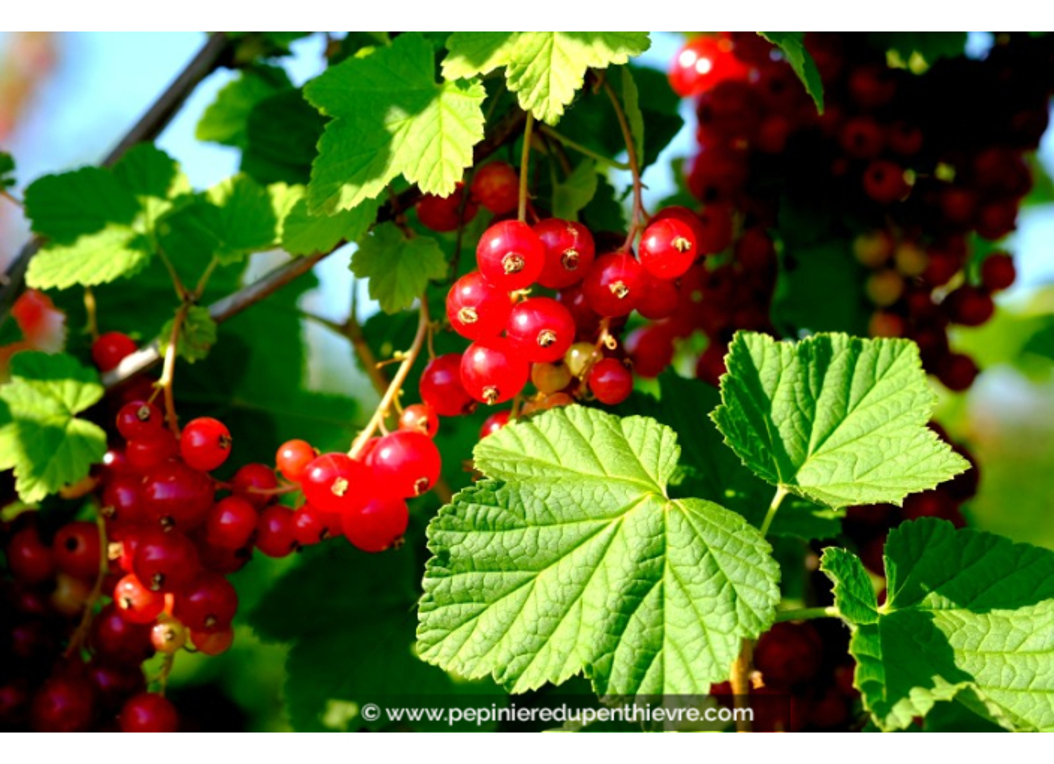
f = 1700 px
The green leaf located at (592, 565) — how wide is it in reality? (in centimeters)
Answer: 4.5 cm
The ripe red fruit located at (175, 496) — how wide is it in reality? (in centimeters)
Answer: 0.9 cm
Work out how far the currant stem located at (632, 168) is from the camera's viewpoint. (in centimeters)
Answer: 23.9 cm.
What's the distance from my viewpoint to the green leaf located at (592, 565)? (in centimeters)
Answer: About 22.1 cm.
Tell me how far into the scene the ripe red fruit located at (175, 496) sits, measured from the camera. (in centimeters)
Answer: The depth is 25.1 cm.
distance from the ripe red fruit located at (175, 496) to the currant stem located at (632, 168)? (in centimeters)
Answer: Around 8.2 cm.
